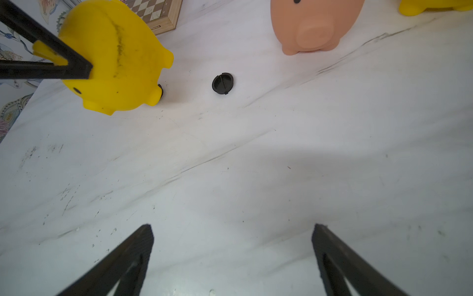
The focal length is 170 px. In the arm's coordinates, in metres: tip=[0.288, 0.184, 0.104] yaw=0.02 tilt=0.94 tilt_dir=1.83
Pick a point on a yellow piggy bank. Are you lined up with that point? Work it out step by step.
Yellow piggy bank: pixel (115, 58)
Spot straight below the gripper: (258, 231)
Gap right in the picture: about -0.113 m
Gap up in the picture: about 0.142 m
Picture right, in the arm's axes = (cos(yaw), sin(yaw)) = (cos(0.02), sin(0.02)) = (1.000, 0.020)
Picture up, in the arm's axes = (-sin(yaw), cos(yaw)) = (-0.020, 1.000)
Move = gap right * picture right + gap up * picture up = -0.113 * (1.000, 0.020) + 0.142 * (-0.020, 1.000) = (-0.116, 0.140) m
Target = tip + move = (0.288, 0.184) + (-0.116, 0.140) = (0.172, 0.324) m
Length of the move = sqrt((-0.116)^2 + 0.140^2) = 0.182 m
Lined up (within 0.02 m)? 0.182 >= 0.02, so no
